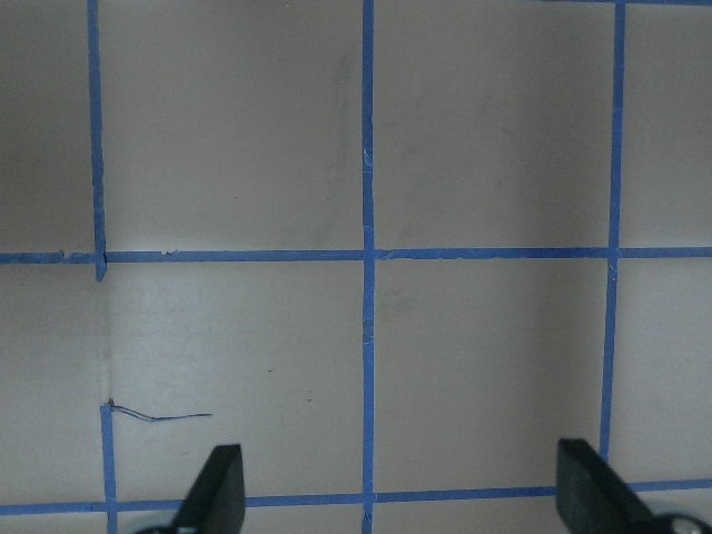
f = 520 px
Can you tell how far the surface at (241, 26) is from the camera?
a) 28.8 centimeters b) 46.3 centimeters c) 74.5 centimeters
b
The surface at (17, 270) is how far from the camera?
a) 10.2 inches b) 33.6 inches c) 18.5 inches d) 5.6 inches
c
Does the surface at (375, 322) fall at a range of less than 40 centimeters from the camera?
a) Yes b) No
b
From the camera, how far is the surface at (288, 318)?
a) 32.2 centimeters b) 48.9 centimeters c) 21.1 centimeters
b
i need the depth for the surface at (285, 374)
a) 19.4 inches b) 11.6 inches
a
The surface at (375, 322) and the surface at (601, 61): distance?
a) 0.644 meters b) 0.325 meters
b
